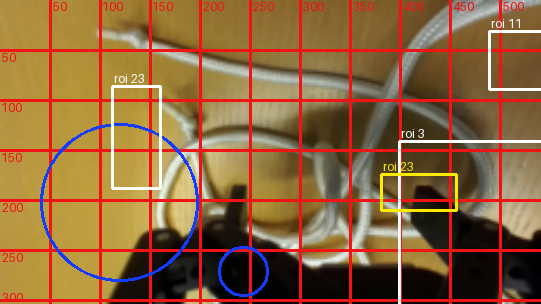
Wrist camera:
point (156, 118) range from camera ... 20 centimeters.
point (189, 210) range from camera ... 22 centimeters.
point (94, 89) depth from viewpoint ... 21 centimeters.
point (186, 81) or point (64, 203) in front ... Point (186, 81).
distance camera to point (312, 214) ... 19 centimeters.
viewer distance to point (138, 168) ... 22 centimeters.
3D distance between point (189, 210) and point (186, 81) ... 9 centimeters.
